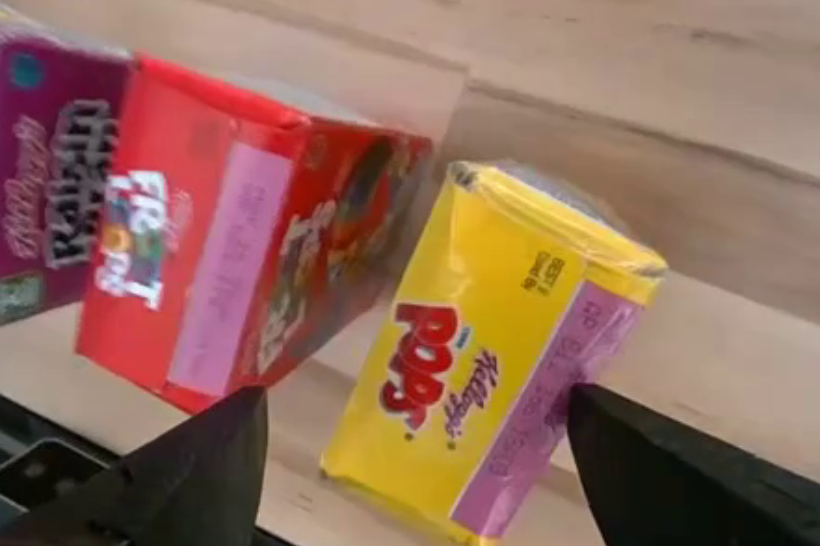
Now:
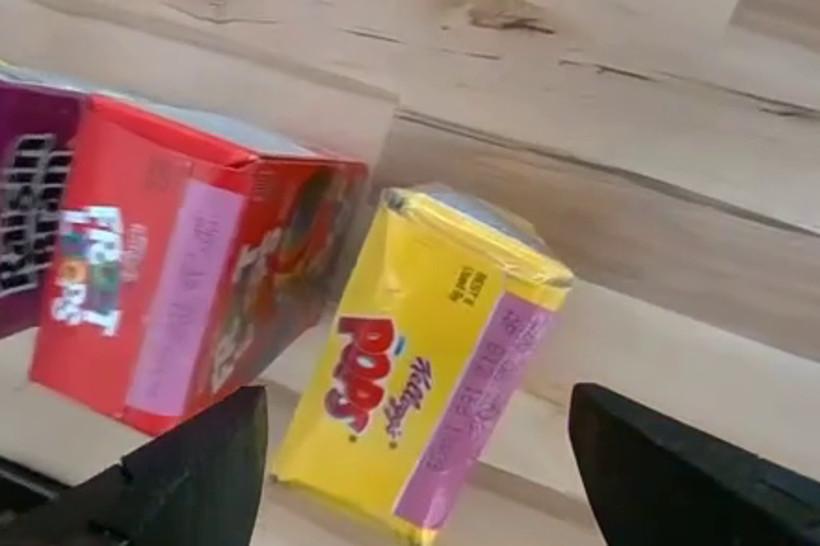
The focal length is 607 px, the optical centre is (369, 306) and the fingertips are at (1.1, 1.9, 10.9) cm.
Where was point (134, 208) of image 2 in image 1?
[179, 174]
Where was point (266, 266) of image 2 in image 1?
[319, 242]
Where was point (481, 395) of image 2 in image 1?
[552, 396]
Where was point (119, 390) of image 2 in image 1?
[162, 366]
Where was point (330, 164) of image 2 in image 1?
[390, 134]
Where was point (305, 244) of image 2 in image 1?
[362, 221]
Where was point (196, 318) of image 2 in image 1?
[241, 293]
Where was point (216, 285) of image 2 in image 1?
[263, 257]
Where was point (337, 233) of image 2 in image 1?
[397, 211]
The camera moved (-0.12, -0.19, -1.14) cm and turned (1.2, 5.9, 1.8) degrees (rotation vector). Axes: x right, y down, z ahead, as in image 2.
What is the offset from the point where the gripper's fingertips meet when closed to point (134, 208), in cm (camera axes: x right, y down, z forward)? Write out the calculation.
In image 1: (179, 174)
Lens distortion: small
Corrected for the turn = (179, 174) rotated by (-1.2, -5.9, -1.8) degrees = (105, 190)
Shift in x = 105 - 134 = -29 px
Pixels from centre = 105 - 369 = -264 px
Depth = (focal length × move right - pixels from centre × move ahead) / shift = (607 × (-0.12) - (-264) × (-1.14)) / (-29) = (-72.84 - 300.96) / (-29) = -373.8 / (-29) = 12.9 cm
Right of the camera = (x - centre x) × depth / focal length = (134 - 369) × 12.9 / 607 = -5.0 cm
Down from the camera = (y - centre y) × depth / focal length = (208 - 306) × 12.9 / 607 = -2.1 cm
Offset = (right, down, depth) - fingertips = (-5.0, -2.1, 12.9) - (1.1, 1.9, 10.9) = (-6.1, -4.0, 2.0) cm
Between the fingers? no
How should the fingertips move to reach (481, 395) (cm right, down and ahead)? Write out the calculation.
In image 1: (552, 396)
Lens distortion: small
Corrected for the turn = (552, 396) rotated by (-1.2, -5.9, -1.8) degrees = (489, 402)
Shift in x = 489 - 481 = 8 px, too small to triangulate
Estimated depth ≈ 12.7 cm
Right of the camera = (x - centre x) × depth / focal length = (481 - 369) × 12.7 / 607 = 2.3 cm
Down from the camera = (y - centre y) × depth / focal length = (395 - 306) × 12.7 / 607 = 1.9 cm
Offset = (right, down, depth) - fingertips = (2.3, 1.9, 12.7) - (1.1, 1.9, 10.9) = (1.2, 0.0, 1.8) cm
Between the fingers? no
